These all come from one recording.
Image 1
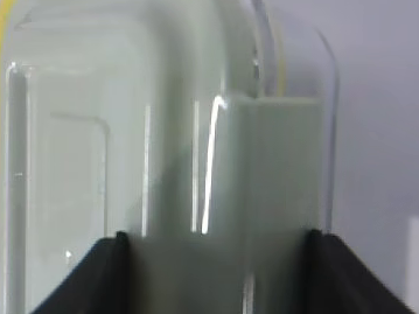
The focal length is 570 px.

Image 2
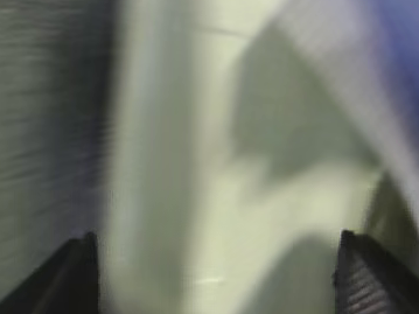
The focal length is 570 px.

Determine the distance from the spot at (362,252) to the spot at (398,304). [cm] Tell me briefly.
approx 1.8 cm

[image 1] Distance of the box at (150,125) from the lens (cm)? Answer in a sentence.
I'd say 10.2 cm.

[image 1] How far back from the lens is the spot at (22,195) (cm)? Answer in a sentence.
I'd say 14.5 cm.

